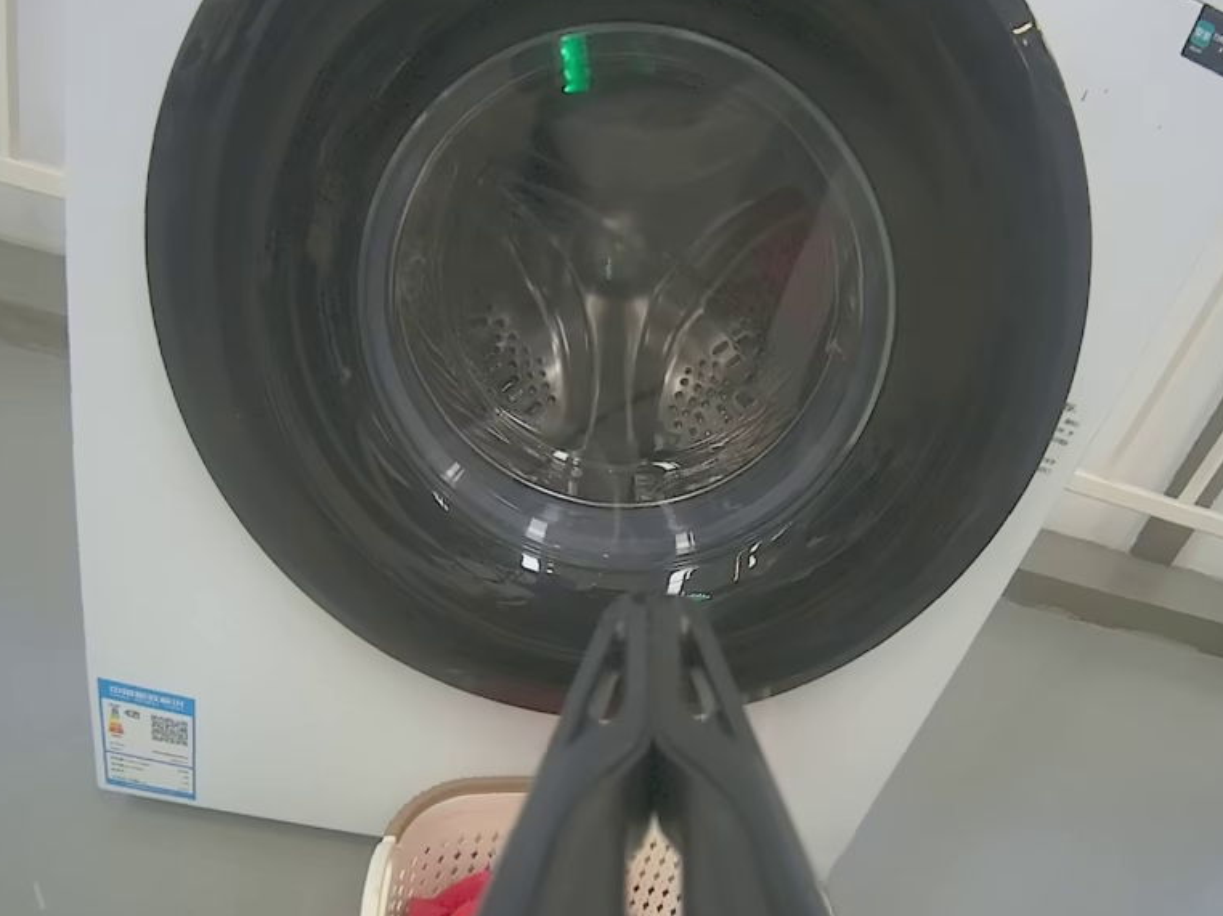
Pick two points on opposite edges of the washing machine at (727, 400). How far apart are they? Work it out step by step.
Physical size ≈ 60.9 cm
Edge pixels: (73, 400), (1114, 400)
Size in the image = 1114 - 73 = 1041 px
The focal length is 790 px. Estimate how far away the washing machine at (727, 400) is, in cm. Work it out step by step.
Distance from the camera = focal length × physical size / size in the image = 790 × 60.9 / 1041 = 46.2 cm
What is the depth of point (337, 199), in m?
0.389
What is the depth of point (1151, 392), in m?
1.421
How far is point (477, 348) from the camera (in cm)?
48.0
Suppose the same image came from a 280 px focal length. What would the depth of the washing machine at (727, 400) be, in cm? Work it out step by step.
Distance from the camera = focal length × physical size / size in the image = 280 × 60.9 / 1041 = 16.4 cm
